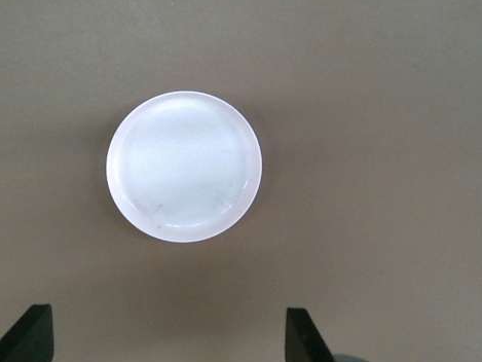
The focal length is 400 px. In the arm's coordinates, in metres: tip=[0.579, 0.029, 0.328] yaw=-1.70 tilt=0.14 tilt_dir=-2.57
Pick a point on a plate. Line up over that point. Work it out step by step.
Plate: at (183, 154)
Going straight down, the gripper lands at: (161, 161)
Error right in the picture ≈ 0.026 m
Error up in the picture ≈ 0.007 m
Picture right, in the arm's axes = (cos(yaw), sin(yaw)) = (cos(-1.70), sin(-1.70)) = (-0.129, -0.992)
Picture up, in the arm's axes = (-sin(yaw), cos(yaw)) = (0.992, -0.129)
Move = error right * picture right + error up * picture up = 0.026 * (-0.129, -0.992) + 0.007 * (0.992, -0.129) = (0.004, -0.027) m
Target = tip + move = (0.579, 0.029) + (0.004, -0.027) = (0.583, 0.002) m
Length of the move = sqrt(0.004^2 + (-0.027)^2) = 0.027 m
Lined up to begin with (within 0.02 m)? 0.027 >= 0.02, so no
